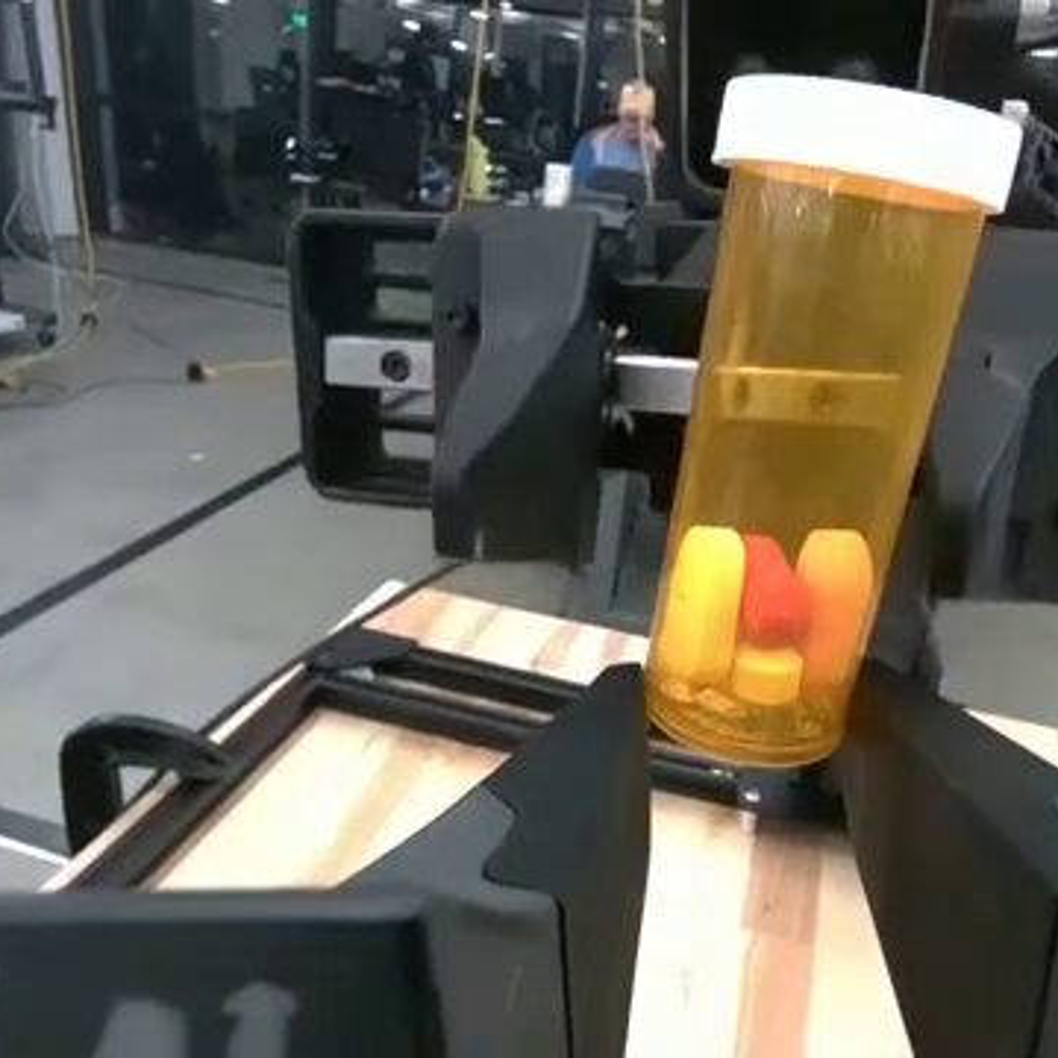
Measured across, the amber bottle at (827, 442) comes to 2 cm.
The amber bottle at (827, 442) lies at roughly 9 cm from the camera.
